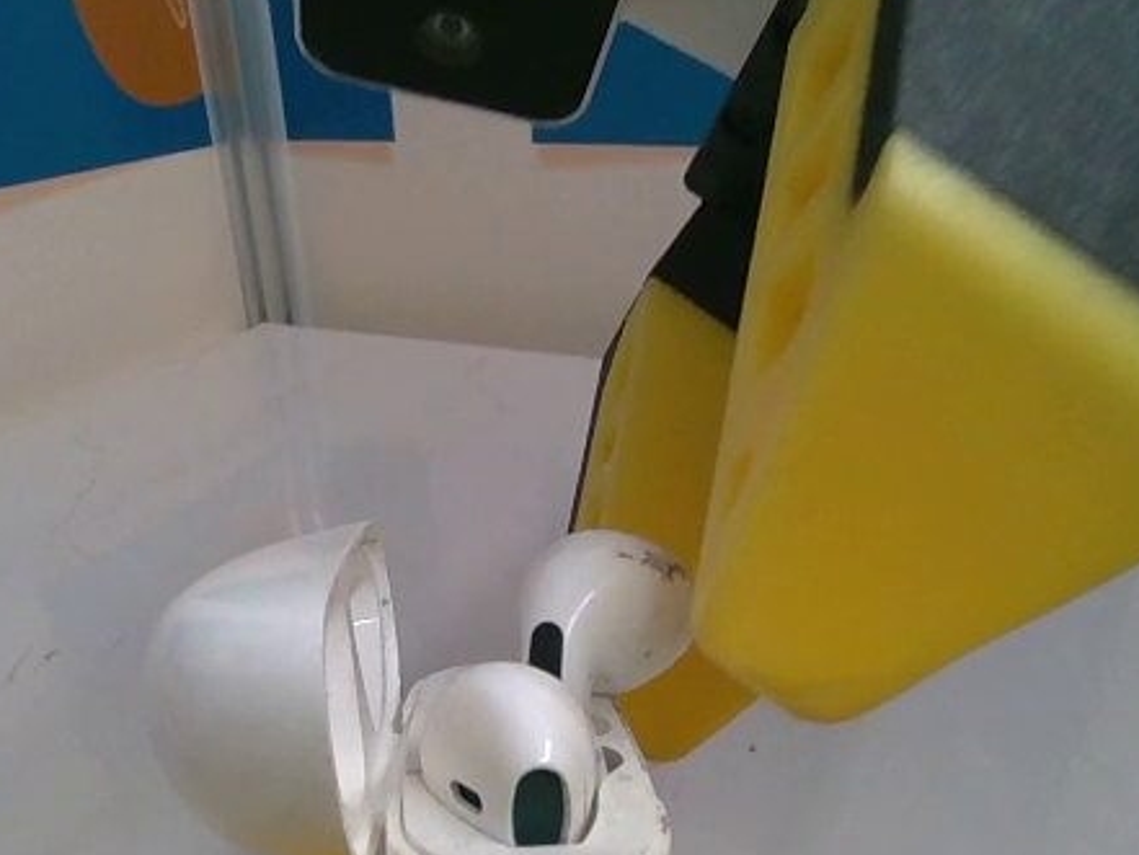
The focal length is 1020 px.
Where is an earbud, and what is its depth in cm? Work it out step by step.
Pixel: (608, 597)
Endpoints: (606, 533), (606, 696)
Size in the image = 696 - 533 = 163 px
Physical size: about 1.5 cm
Distance from the camera = focal length * physical size / size in the image = 1020 * 1.5 / 163 = 9.4 cm
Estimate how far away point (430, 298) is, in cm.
78.6
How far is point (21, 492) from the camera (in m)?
0.528
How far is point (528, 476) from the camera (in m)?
0.517
